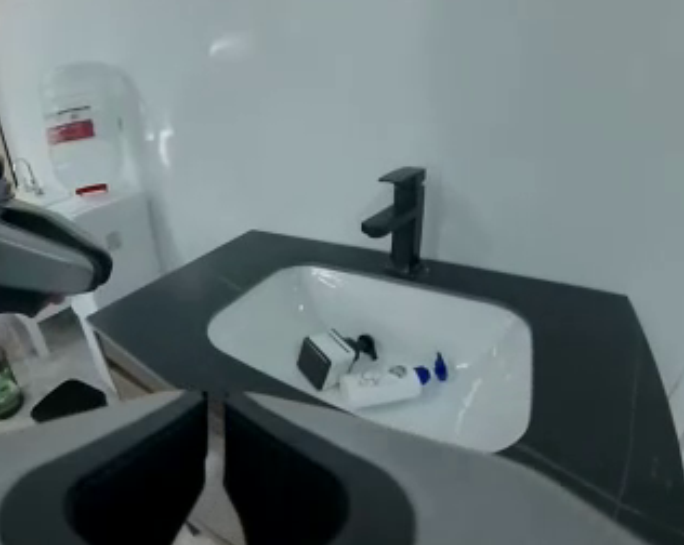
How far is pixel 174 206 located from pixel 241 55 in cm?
50.4

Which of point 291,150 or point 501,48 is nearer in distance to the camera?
point 501,48

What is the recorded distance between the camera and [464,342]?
1.832 ft

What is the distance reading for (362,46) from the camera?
52.3 centimetres

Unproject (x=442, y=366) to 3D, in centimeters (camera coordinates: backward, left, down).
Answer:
(-55.3, -16.5, 15.0)

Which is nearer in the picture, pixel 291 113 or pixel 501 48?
pixel 501 48

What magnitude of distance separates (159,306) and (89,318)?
0.400ft

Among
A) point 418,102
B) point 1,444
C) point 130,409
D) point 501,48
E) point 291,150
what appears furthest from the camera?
point 291,150

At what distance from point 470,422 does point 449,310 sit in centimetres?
19.1

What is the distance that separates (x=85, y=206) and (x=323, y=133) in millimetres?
730

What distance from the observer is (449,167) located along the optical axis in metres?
0.58

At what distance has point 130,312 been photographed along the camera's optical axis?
0.46 m

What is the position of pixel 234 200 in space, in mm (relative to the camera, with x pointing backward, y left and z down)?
(-786, 264, -184)

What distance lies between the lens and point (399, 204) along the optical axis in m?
0.55

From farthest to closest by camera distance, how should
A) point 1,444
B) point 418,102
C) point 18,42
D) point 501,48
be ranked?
point 18,42 → point 418,102 → point 501,48 → point 1,444

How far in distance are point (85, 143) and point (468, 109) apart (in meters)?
0.96

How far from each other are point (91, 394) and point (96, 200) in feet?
2.16

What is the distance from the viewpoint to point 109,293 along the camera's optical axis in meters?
0.87

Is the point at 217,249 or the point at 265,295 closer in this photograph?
the point at 265,295

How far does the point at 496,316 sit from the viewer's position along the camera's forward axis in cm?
52.9

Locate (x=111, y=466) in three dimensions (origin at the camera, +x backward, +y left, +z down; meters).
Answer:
(-0.054, 0.045, 0.044)

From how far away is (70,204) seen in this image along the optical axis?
74.2cm

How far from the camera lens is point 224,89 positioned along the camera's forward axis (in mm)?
648
